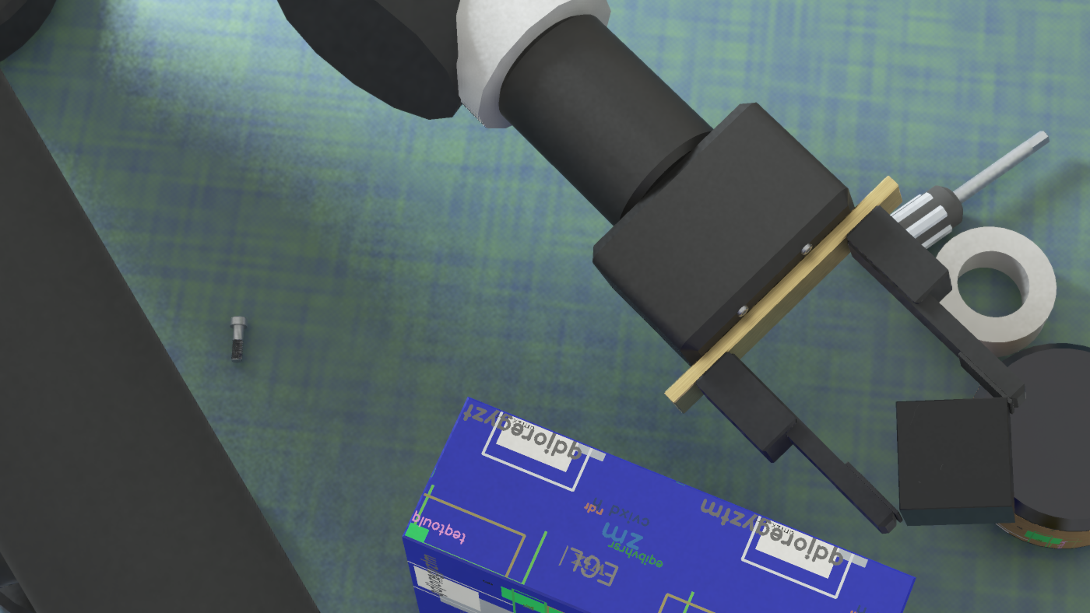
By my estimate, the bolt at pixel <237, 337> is 41 inches from the camera.
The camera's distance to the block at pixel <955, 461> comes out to 34 inches.
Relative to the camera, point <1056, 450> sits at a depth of 39 inches.
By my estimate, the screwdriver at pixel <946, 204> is 42 inches from the camera.
